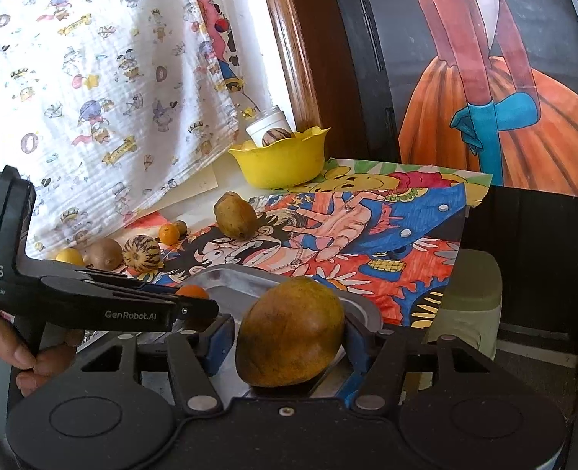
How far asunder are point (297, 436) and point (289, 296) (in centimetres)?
7.6

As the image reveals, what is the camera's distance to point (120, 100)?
40.3 cm

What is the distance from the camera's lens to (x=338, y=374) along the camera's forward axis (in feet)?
0.420

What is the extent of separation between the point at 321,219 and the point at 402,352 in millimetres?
295

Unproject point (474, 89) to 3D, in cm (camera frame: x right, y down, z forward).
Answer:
(46.5, -37.4, 54.0)

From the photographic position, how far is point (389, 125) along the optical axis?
0.749 metres

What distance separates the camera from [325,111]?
659mm

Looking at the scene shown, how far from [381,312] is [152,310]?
152 mm

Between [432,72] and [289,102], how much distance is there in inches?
15.40

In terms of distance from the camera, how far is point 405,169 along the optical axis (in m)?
0.519

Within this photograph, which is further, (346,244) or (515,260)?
(515,260)

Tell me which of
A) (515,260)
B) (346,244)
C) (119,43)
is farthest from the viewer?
(515,260)

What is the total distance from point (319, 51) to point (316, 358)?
0.723 m

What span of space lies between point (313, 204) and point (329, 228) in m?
0.068

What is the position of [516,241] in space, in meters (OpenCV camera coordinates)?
(0.643, 0.008, 0.621)

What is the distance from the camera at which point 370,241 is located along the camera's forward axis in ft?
0.947

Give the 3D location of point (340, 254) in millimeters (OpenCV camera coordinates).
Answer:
(52, 20, 286)

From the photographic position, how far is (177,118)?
518mm

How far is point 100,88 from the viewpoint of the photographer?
1.218ft

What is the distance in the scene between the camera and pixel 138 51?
39.9 centimetres

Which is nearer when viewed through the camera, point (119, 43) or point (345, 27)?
point (119, 43)

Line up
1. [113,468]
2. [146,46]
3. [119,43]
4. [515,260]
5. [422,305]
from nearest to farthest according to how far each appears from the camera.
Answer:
[113,468], [422,305], [119,43], [146,46], [515,260]

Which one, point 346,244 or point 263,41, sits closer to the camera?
point 346,244
